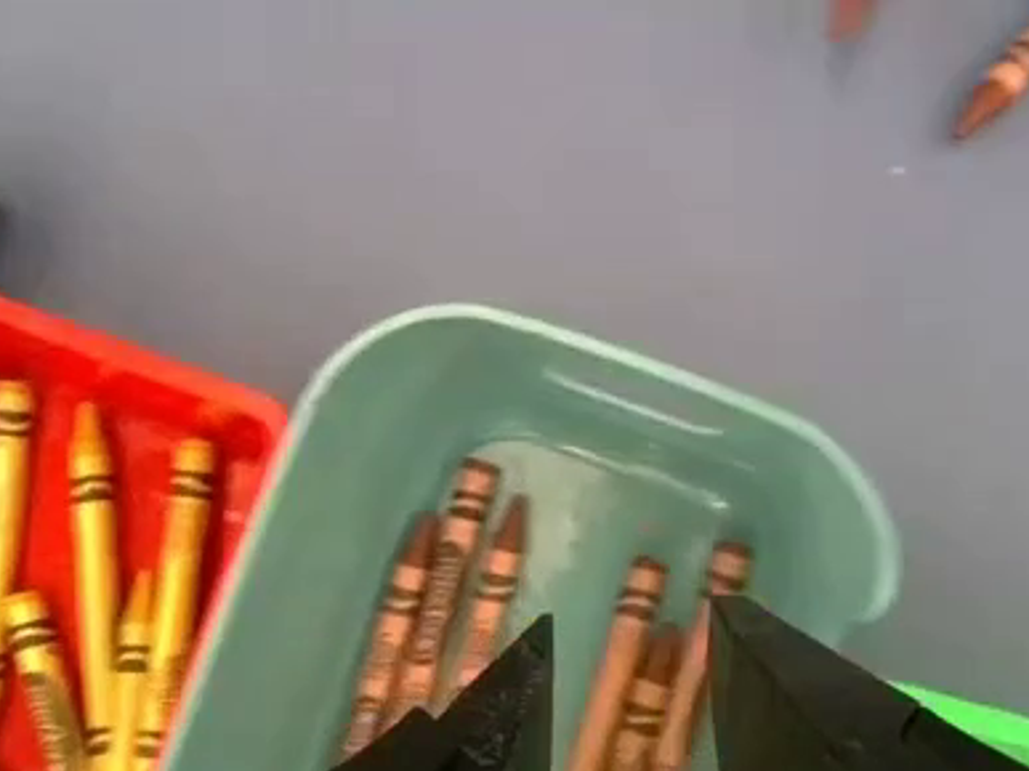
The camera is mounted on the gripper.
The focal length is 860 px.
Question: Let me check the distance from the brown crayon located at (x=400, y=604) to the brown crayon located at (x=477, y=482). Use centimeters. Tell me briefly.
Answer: About 3.3 cm, straight-line.

